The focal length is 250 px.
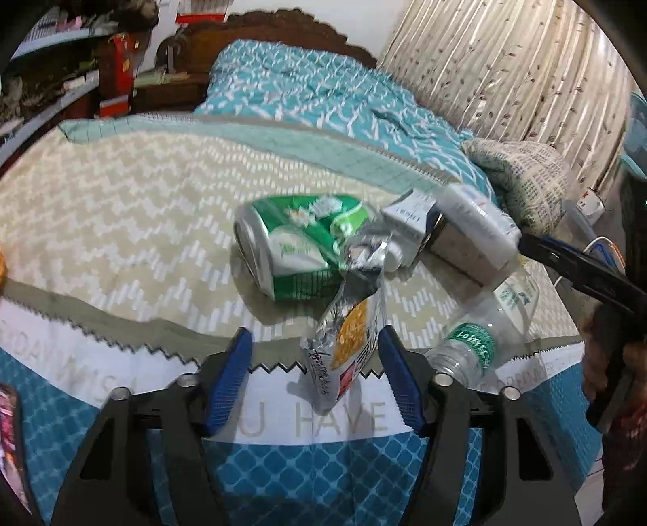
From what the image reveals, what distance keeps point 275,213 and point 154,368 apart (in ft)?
0.384

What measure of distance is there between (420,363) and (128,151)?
0.381 meters

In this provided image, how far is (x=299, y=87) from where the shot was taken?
92.5cm

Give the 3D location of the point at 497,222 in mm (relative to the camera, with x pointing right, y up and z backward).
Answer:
(169, 47, -185)

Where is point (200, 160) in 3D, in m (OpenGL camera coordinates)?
(-0.140, 0.135, -0.254)

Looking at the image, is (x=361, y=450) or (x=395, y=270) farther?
(x=395, y=270)

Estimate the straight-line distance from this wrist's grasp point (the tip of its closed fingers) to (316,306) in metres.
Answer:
0.040

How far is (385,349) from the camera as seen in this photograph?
108 mm

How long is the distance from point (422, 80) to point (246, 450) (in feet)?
7.124

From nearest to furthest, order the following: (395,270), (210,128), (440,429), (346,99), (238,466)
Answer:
(440,429)
(238,466)
(395,270)
(210,128)
(346,99)

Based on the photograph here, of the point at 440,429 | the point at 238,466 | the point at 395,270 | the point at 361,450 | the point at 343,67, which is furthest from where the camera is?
the point at 343,67

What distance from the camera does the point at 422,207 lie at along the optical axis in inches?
9.55

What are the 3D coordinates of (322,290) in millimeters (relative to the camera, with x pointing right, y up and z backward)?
(3, -10, -141)

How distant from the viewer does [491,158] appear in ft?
2.011

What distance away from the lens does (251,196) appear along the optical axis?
242 millimetres

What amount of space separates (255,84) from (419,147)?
1.968 ft

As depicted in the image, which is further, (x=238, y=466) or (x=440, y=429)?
(x=238, y=466)

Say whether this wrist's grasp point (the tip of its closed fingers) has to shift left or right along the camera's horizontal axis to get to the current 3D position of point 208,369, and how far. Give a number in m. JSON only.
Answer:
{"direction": "left", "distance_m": 0.040}

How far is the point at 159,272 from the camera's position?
15.4 centimetres

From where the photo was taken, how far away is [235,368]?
0.090 metres

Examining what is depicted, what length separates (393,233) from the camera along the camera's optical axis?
0.211 meters

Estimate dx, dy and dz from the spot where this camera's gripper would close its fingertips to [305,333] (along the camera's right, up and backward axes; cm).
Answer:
(-0.7, -0.4, -2.4)

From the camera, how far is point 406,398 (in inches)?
3.02

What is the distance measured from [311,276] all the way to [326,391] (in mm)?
61

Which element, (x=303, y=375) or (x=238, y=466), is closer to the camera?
(x=238, y=466)

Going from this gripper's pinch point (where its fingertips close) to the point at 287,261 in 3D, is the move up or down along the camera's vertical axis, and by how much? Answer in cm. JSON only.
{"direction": "up", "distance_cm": 4.1}

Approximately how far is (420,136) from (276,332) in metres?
0.988
